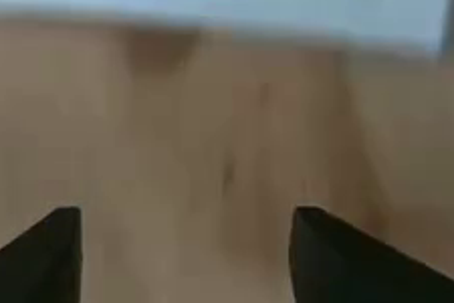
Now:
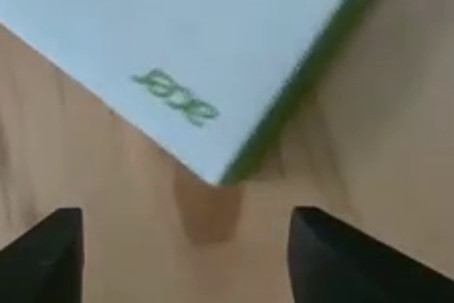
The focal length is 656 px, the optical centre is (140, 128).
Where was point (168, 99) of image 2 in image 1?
moved
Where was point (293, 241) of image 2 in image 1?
on the gripper
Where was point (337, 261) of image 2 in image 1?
on the gripper
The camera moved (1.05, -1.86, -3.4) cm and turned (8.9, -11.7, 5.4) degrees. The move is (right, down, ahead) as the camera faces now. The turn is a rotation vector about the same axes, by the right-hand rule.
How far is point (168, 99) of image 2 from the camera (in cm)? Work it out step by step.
Same point in image 1: it moved, so can't triangulate
Depth by eye ≈ 14.0 cm
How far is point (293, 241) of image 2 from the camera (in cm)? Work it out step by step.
Same point in image 1: it moves with the camera, so can't triangulate
Depth by eye ≈ 10.4 cm
